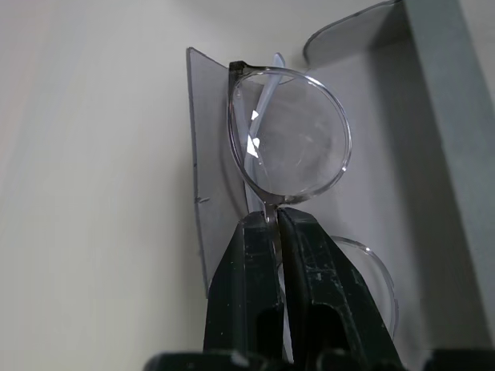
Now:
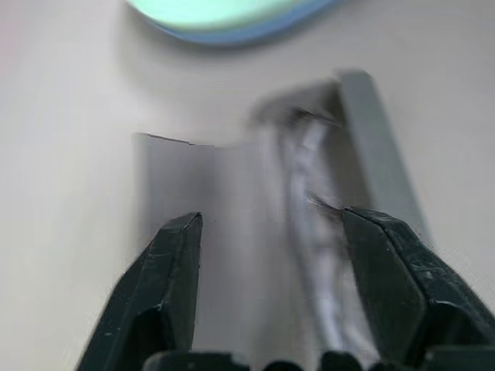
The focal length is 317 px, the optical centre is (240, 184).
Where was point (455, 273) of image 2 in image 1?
on the gripper
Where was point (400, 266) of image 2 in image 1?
on the gripper
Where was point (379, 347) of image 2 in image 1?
on the gripper
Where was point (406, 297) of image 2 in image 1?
on the gripper
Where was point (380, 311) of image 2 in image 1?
on the gripper
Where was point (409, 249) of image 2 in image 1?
on the gripper
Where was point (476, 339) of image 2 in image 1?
on the gripper
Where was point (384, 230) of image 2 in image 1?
on the gripper
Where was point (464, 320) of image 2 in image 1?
on the gripper
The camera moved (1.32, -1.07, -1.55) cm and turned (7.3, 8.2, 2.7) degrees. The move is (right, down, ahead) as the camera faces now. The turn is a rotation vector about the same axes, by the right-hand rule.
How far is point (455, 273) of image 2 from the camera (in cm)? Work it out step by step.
Same point in image 1: it moves with the camera, so can't triangulate
Depth ≈ 6.5 cm
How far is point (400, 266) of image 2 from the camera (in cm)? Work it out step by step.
Same point in image 1: it moves with the camera, so can't triangulate
Depth ≈ 6.7 cm
